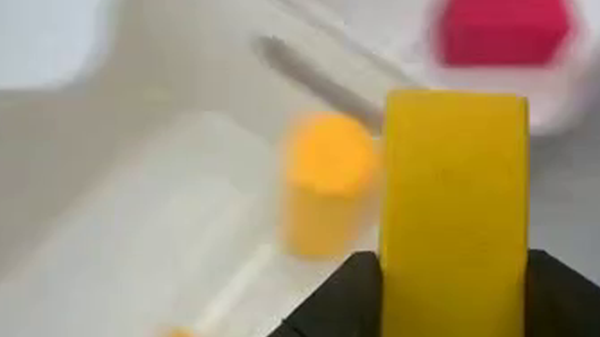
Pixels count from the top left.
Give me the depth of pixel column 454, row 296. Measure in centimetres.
9.1 cm
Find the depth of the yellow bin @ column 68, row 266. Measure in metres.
0.228 m
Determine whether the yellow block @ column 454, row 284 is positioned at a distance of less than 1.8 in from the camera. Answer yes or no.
no
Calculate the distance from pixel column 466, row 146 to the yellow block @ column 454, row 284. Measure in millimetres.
23 mm
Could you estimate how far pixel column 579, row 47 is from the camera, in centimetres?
28.1 cm
